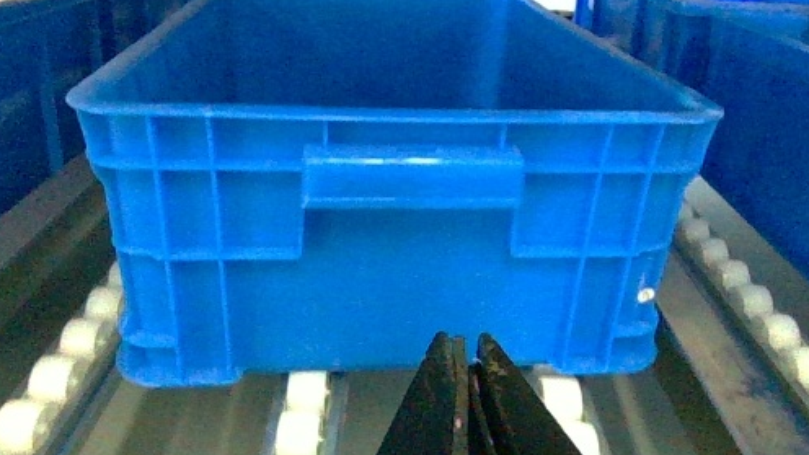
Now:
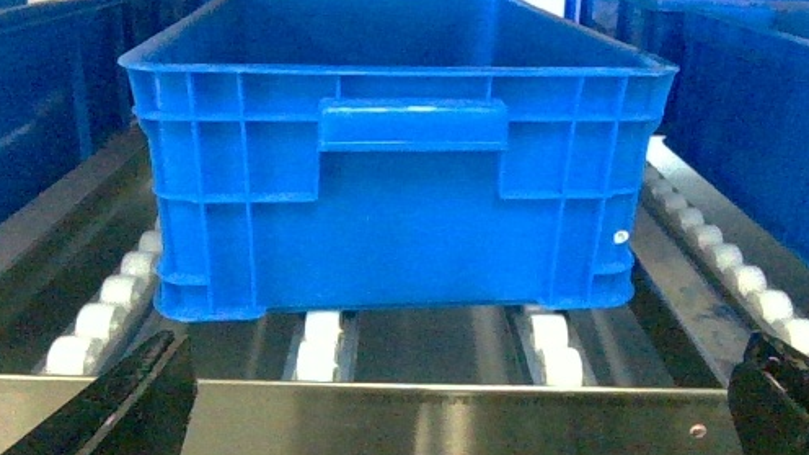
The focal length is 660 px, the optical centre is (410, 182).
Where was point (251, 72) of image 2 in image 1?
[223, 116]
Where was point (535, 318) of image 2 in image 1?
[546, 382]
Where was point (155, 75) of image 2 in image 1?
[110, 118]
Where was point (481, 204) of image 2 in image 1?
[489, 262]
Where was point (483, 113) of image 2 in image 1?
[495, 166]
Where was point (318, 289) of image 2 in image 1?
[302, 350]
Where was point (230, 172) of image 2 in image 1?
[200, 225]
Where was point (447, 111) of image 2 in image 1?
[453, 164]
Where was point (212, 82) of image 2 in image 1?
[177, 126]
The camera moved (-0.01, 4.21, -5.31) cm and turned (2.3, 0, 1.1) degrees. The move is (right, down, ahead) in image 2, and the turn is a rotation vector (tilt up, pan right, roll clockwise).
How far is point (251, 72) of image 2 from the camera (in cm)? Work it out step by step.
Match in image 1: (223, 116)
Lens distortion: small
With the camera's turn undone = (223, 116) rotated by (-2.3, 0, -1.1) degrees = (223, 146)
Disparity in y = 146 - 72 = 74 px
Pixels from centre = 146 - 182 = -36 px
Depth = (focal length · move down - pixels from centre · move ahead) / disparity = (660 · 4.21 - (-36) · (-5.31)) / 74 = (2778.6 - 191.16) / 74 = 2587.44 / 74 = 35.0 cm
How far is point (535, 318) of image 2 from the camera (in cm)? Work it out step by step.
Match in image 1: (546, 382)
Lens distortion: small
With the camera's turn undone = (546, 382) rotated by (-2.3, 0, -1.1) degrees = (552, 409)
Disparity in y = 409 - 318 = 91 px
Pixels from centre = 409 - 182 = 227 px
Depth = (focal length · move down - pixels from centre · move ahead) / disparity = (660 · 4.21 - 227 · (-5.31)) / 91 = (2778.6 - (-1205.37)) / 91 = 3983.97 / 91 = 43.8 cm
